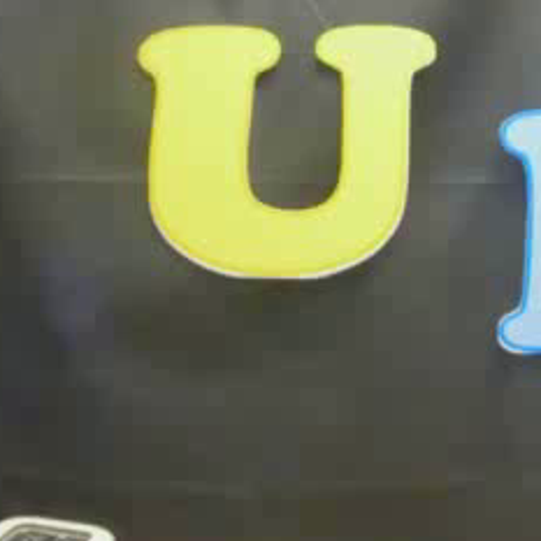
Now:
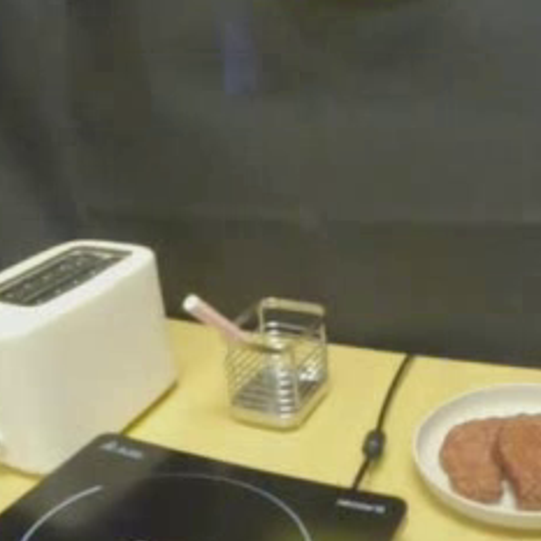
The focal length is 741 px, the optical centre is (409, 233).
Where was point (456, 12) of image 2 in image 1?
[383, 294]
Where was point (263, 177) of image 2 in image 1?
[189, 447]
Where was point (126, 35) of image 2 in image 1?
[39, 295]
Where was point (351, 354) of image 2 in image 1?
out of view
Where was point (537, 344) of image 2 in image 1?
out of view
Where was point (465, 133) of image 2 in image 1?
[391, 407]
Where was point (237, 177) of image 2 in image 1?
[162, 446]
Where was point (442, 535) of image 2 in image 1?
out of view
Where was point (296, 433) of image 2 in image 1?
out of view
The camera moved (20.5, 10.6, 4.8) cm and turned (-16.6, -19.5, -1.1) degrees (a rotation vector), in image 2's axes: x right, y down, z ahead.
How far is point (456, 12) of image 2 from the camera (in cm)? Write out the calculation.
Same point in image 1: (383, 294)
Lens distortion: too large to triangulate
Depth by eye ≈ 74.1 cm
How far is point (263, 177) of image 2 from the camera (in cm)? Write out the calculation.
Same point in image 1: (189, 447)
Lens distortion: too large to triangulate
Depth by eye ≈ 85.4 cm
